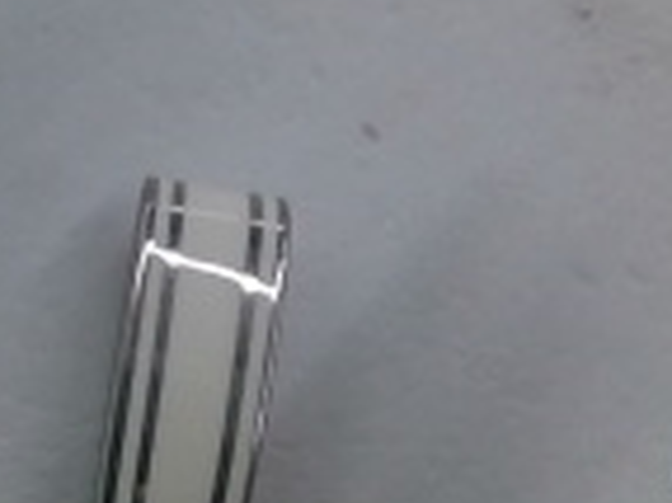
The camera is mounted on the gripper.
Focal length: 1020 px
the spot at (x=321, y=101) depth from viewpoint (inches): 5.8
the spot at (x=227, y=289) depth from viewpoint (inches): 4.7
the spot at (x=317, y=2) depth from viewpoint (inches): 5.9
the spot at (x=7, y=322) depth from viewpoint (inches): 5.0
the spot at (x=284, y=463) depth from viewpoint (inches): 5.3
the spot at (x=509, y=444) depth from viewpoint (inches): 5.6
